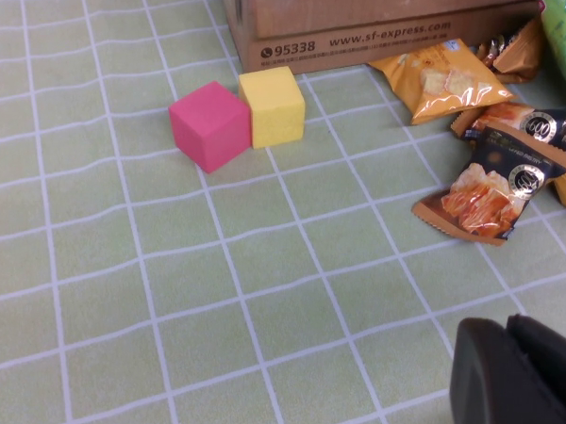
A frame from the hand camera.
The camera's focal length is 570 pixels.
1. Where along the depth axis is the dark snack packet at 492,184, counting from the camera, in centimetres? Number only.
35.1
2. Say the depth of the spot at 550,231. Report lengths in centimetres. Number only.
36.2
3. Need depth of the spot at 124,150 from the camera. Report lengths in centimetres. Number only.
39.0
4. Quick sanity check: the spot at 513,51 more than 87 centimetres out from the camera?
no
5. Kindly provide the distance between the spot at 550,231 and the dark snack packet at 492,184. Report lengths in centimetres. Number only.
5.0
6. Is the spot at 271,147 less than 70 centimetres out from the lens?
yes
